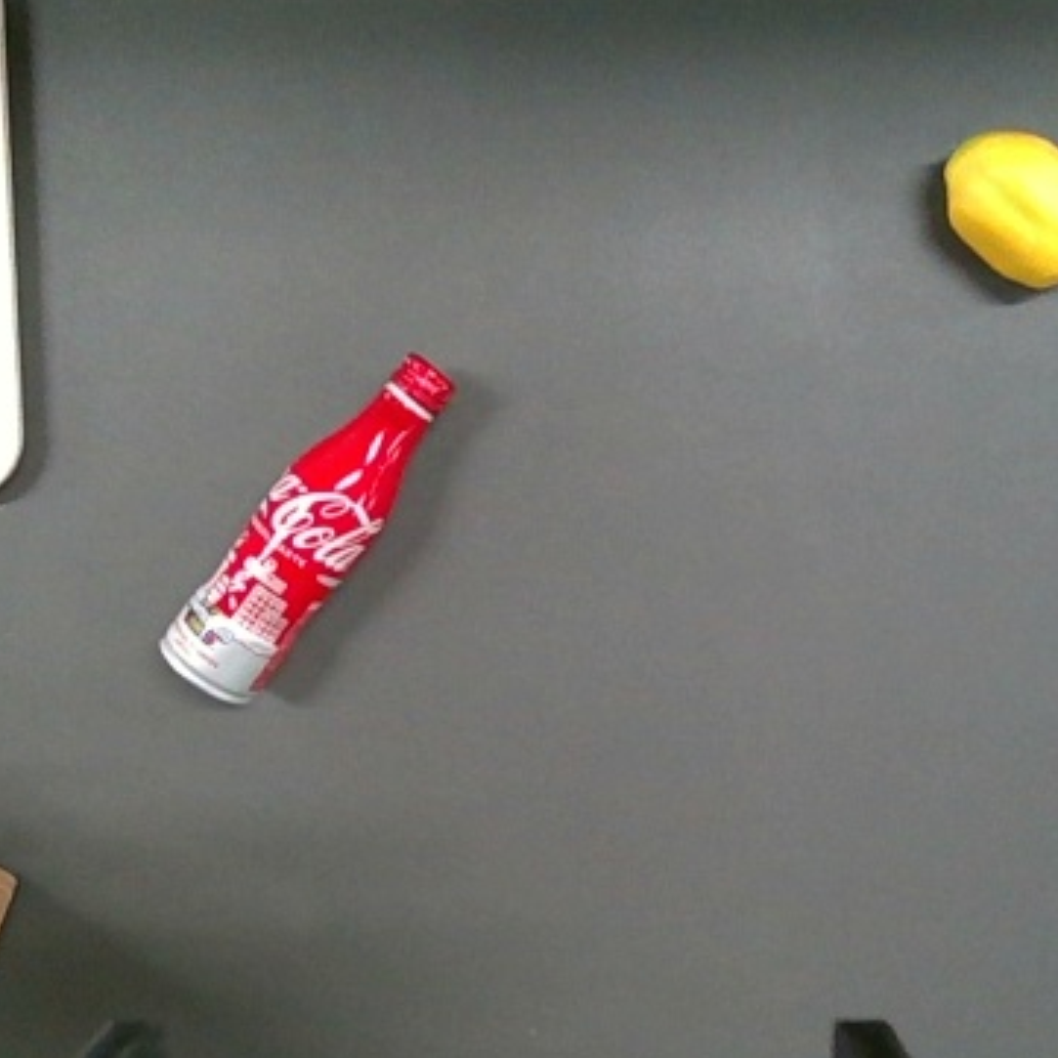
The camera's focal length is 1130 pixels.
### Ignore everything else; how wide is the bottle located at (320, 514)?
4.9 centimeters

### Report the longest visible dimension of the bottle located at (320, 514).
18.5 centimeters

